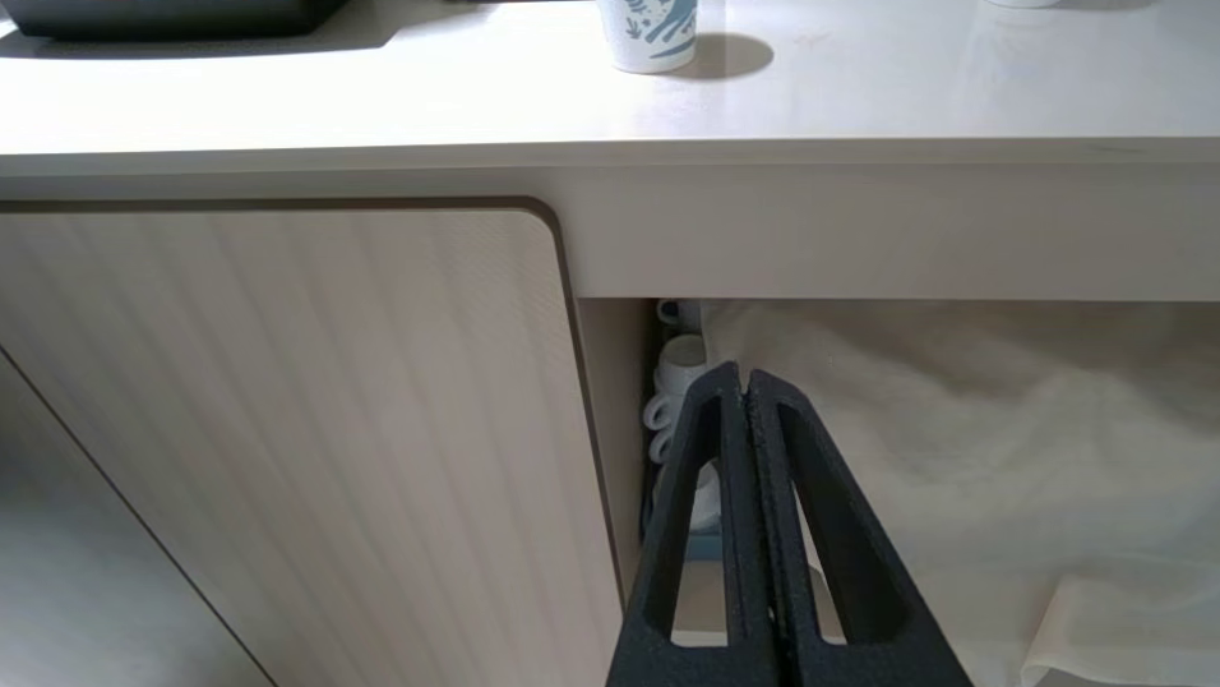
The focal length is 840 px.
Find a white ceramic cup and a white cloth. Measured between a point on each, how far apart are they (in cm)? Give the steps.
White ceramic cup: pixel (662, 7), depth ~ 47.3 cm
White cloth: pixel (1173, 482), depth ~ 71.1 cm
Offset across the image ~ 52.0 cm
Depth offset = 71.1 - 47.3 = 23.8 cm
Total distance = sqrt(offset across the image**2 + depth offset**2) = sqrt(52.0**2 + 23.8**2) = 57.2 cm
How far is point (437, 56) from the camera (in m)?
0.54
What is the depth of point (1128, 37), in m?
0.51
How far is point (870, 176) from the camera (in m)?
0.45
